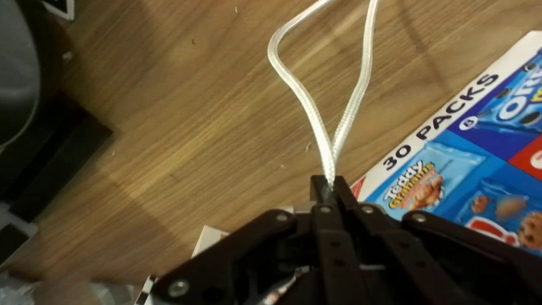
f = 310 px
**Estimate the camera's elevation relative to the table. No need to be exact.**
12 inches

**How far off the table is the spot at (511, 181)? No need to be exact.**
5 inches

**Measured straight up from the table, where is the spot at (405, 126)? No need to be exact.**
0 inches

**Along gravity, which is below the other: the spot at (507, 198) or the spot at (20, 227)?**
The spot at (20, 227)

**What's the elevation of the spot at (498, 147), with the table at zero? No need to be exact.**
4 inches

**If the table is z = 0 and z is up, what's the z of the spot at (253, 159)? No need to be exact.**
0 inches

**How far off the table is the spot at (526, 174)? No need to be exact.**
5 inches

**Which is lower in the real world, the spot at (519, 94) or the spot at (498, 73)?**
The spot at (498, 73)

